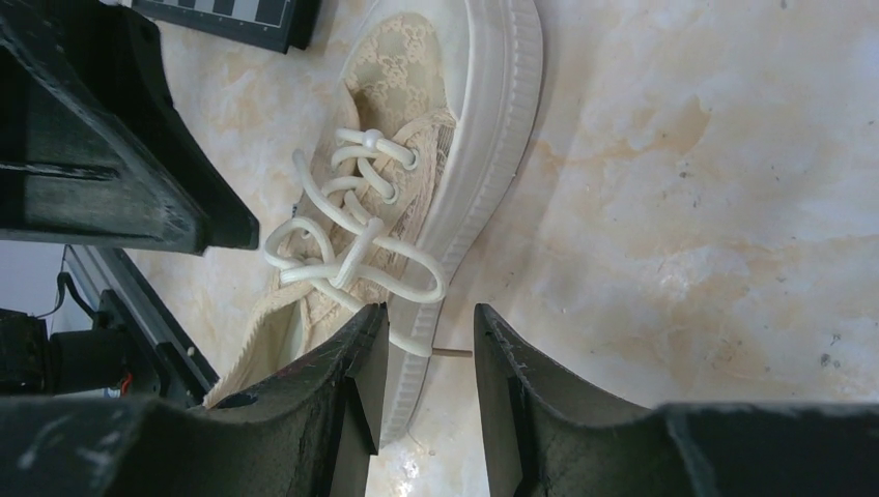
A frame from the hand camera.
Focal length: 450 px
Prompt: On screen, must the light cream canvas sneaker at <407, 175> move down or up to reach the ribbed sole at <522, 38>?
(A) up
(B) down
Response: A

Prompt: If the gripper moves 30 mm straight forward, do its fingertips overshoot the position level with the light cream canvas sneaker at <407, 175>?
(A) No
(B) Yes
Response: A

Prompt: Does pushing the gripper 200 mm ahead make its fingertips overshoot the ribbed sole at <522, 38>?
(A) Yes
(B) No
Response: A

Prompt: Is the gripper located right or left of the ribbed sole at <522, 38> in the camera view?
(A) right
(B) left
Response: B

